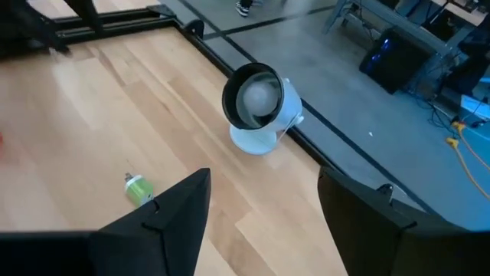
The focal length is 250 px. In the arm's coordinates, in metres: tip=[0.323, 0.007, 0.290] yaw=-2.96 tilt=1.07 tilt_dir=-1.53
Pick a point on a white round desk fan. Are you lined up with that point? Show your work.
White round desk fan: at (262, 107)
Going straight down, the gripper lands: below the picture
Offset right in the picture ≈ 0.068 m
Offset up in the picture ≈ 0.242 m
Picture right, in the arm's axes = (cos(yaw), sin(yaw)) = (cos(-2.96), sin(-2.96)) = (-0.984, -0.181)
Picture up, in the arm's axes = (-sin(yaw), cos(yaw)) = (0.181, -0.984)
Move = offset right · picture right + offset up · picture up = 0.068 · (-0.984, -0.181) + 0.242 · (0.181, -0.984) = (-0.023, -0.250) m
Target = tip + move = (0.323, 0.007) + (-0.023, -0.250) = (0.300, -0.243) m
Length of the move = √((-0.023)² + (-0.250)²) = 0.251 m
Lined up (within 0.02 m)? 0.251 ≥ 0.02, so no
